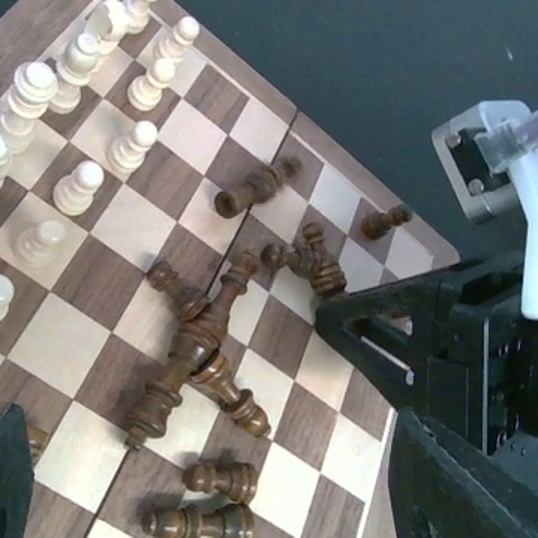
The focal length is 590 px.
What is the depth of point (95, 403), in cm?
22.5
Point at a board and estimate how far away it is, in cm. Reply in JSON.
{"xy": [78, 345], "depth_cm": 22.9}
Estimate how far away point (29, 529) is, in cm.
20.0
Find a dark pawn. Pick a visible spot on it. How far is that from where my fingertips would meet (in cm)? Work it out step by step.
Where the fingertips would meet: pixel (212, 446), depth ≈ 9.6 cm
Dark pawn: pixel (228, 525), depth ≈ 22.2 cm
Forward = object depth - fingertip depth = 22.2 - 9.6 = 12.6 cm
Right of the fingertips ≈ 0.7 cm
Down from the fingertips ≈ 7.4 cm
Straight-line distance = √(forward² + right² + down²) = √(12.6² + 0.7² + 7.4²) = 14.6 cm
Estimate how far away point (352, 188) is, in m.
0.339
